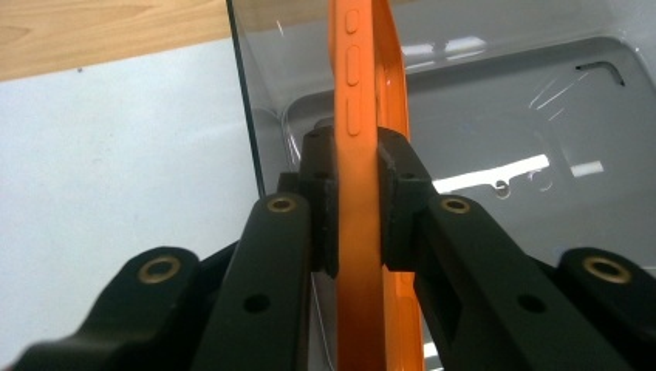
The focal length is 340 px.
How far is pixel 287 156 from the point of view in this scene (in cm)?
19.6

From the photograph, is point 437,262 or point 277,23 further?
point 277,23

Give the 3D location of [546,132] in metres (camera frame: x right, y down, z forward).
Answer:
(0.127, -0.031, 0.194)

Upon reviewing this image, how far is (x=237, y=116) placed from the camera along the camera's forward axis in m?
0.204

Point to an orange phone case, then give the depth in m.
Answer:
(364,155), 0.095 m

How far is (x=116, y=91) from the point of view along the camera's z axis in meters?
0.212

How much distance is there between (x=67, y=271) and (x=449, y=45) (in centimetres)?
25.9

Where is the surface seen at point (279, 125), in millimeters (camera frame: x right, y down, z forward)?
(-29, -36, 200)

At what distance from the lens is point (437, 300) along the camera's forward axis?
75 mm

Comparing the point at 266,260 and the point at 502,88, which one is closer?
the point at 266,260

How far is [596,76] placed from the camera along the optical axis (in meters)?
0.203

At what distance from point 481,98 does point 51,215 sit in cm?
26.0

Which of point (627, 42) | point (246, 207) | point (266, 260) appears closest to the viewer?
point (266, 260)

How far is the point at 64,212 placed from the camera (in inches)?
7.51

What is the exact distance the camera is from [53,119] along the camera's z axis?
207 mm

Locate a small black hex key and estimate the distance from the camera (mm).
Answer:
[602, 64], 205 mm

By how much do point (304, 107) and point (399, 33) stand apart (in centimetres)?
8.0

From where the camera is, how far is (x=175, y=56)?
218 millimetres

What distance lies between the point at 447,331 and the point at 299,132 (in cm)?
14.9
